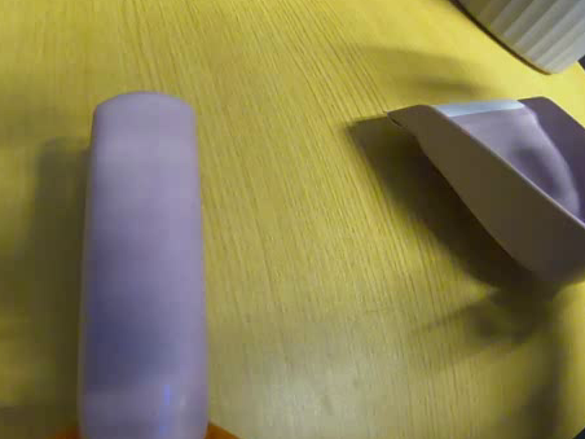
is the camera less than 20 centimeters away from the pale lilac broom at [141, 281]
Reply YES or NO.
YES
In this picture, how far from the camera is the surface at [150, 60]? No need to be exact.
~21 centimeters
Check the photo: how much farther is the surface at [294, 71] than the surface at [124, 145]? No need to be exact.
~12 centimeters
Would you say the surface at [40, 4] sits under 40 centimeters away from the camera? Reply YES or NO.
YES
